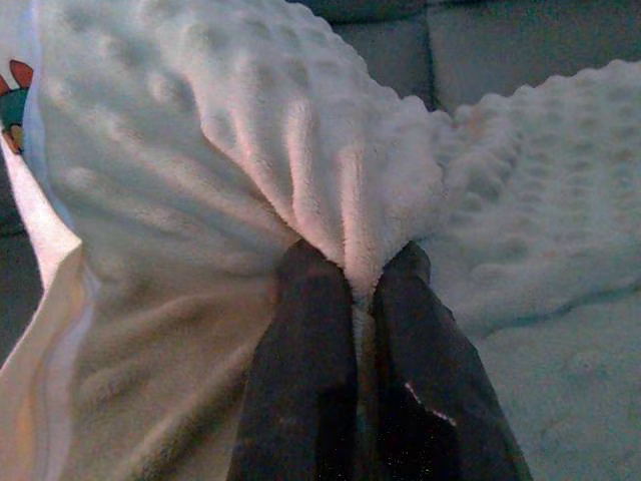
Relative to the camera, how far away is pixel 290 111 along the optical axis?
99 millimetres

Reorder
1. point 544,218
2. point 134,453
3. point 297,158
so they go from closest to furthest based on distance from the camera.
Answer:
point 134,453 < point 297,158 < point 544,218

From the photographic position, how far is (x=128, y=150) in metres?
0.098

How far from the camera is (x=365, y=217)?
8.5cm

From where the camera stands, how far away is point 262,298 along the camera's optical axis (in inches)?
3.65

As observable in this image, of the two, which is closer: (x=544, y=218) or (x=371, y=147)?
(x=371, y=147)

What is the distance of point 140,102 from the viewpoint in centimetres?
10.1

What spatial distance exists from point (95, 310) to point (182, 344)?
1.8cm

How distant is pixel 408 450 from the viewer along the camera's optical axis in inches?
2.41

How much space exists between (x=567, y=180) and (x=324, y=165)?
0.098 m

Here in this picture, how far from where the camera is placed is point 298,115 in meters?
0.098

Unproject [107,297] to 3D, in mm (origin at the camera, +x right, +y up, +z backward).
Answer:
(-45, -11, -83)

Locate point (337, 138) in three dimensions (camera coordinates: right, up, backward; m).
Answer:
(0.003, 0.025, -0.099)

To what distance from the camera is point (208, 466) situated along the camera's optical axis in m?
0.072

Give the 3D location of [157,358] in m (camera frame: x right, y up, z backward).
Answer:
(-0.034, -0.023, -0.081)

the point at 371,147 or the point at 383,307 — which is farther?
the point at 371,147

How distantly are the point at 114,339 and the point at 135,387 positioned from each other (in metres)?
0.010

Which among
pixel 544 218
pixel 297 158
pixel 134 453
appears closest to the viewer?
pixel 134 453

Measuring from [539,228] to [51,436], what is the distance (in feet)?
0.408

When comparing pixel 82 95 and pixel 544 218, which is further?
pixel 544 218

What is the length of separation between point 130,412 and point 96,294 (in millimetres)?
25

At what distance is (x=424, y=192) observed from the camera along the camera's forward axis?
10.0 cm

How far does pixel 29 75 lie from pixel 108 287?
60mm
